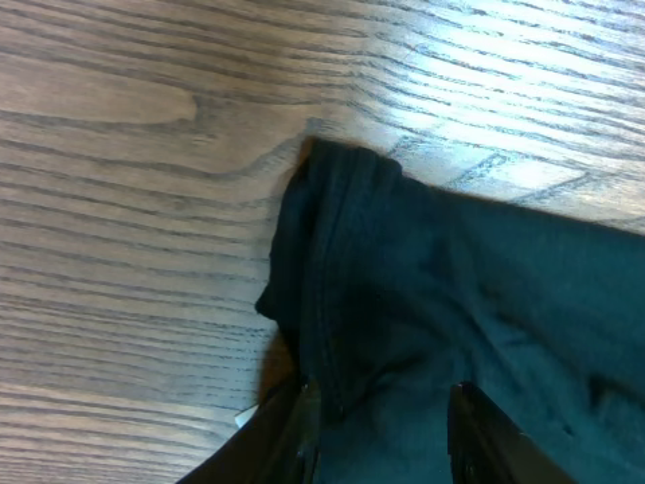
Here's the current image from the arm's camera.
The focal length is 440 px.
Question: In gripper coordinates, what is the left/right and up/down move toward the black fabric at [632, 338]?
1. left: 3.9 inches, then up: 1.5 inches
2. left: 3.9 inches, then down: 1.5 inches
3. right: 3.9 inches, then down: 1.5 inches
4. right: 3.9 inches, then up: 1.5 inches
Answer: 3

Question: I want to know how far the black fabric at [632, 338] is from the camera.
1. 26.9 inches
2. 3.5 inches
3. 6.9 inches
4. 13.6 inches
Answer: 3

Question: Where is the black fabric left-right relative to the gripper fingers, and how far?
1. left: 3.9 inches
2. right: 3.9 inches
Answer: 2

